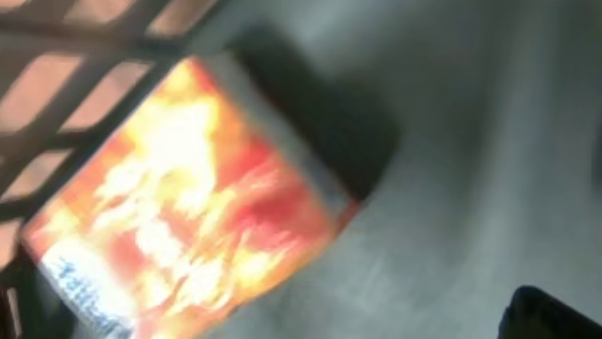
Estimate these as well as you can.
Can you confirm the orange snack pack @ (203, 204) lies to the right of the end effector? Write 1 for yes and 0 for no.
0
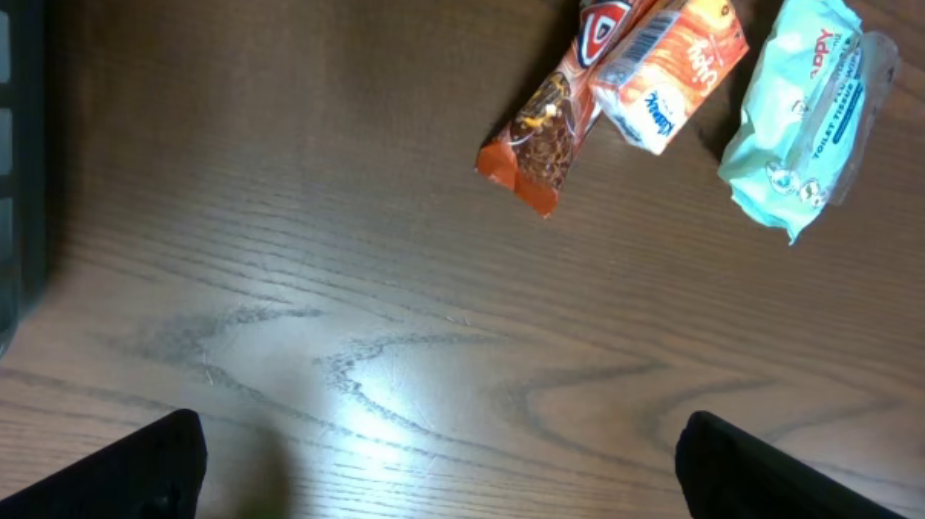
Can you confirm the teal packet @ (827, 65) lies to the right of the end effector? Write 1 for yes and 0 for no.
1
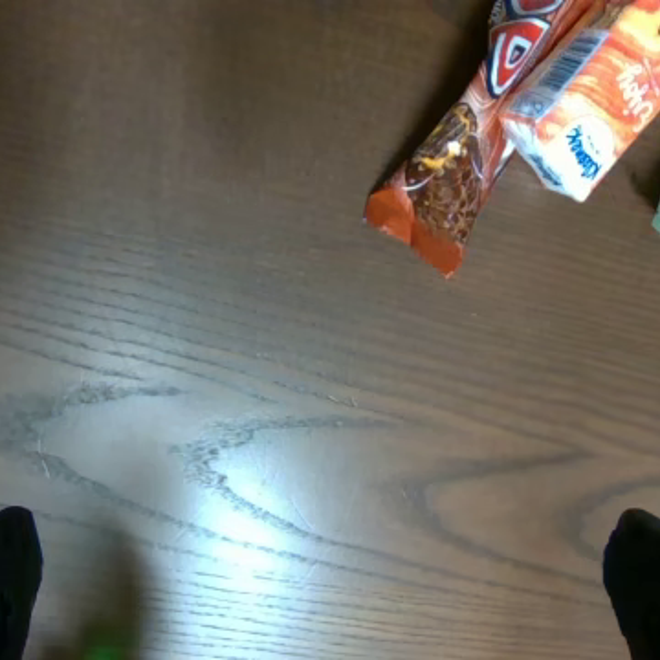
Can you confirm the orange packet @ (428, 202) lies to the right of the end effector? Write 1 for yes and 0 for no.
1
